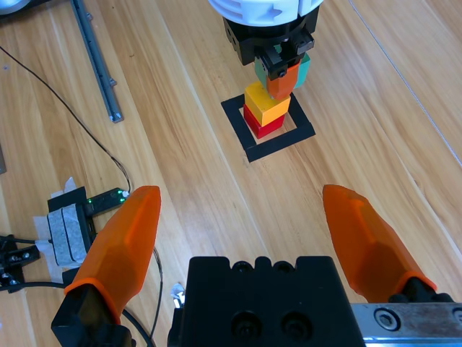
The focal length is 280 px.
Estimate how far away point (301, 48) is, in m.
0.217
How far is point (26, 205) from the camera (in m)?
0.399
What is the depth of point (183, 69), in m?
0.436
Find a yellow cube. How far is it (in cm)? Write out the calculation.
Position in the image: (267, 108)
Edges: (255, 83), (279, 116)
Apparent span = sqrt((279 - 255)**2 + (116 - 83)**2) = 41 px
Physical span ~ 5.2 cm
Depth = focal length * physical span / apparent span = 280 * 5.2 / 41 = 35.5 cm
